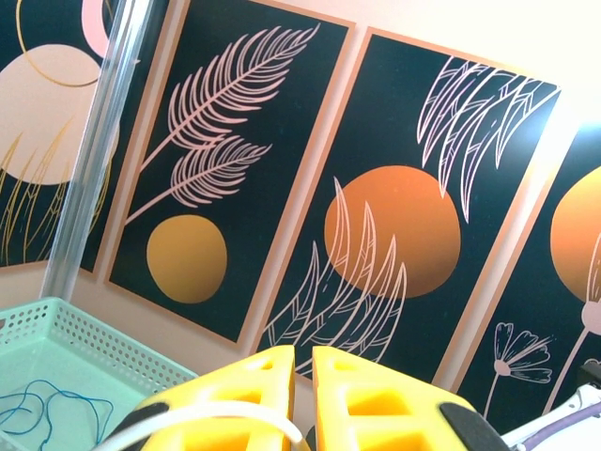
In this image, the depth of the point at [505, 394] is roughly 609mm.
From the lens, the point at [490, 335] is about 610mm away.
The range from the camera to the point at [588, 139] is 557mm.
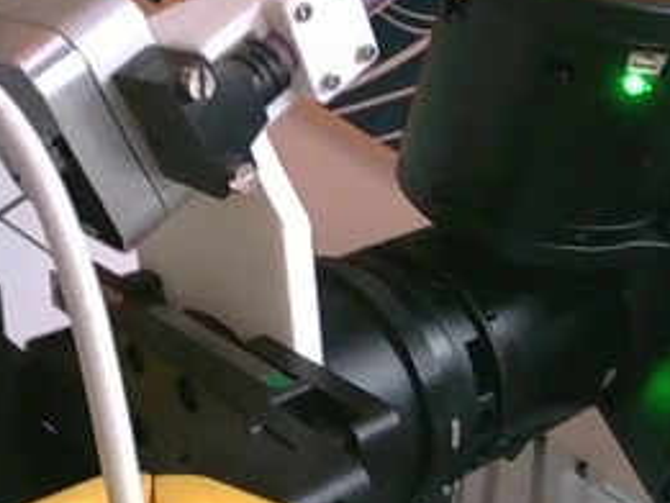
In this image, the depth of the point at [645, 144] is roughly 211mm.
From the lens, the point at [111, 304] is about 200mm away.
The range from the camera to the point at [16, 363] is 223mm.
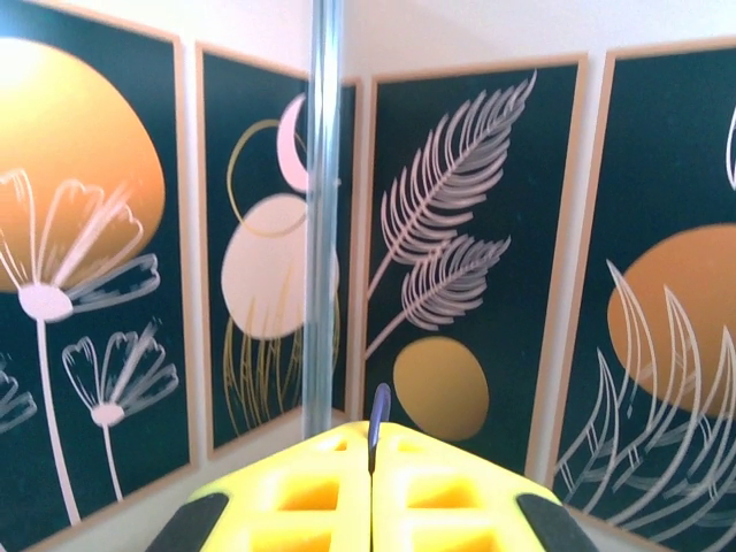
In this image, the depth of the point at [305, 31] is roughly 751mm.
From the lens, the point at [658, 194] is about 537mm away.
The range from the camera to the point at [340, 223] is 831mm.
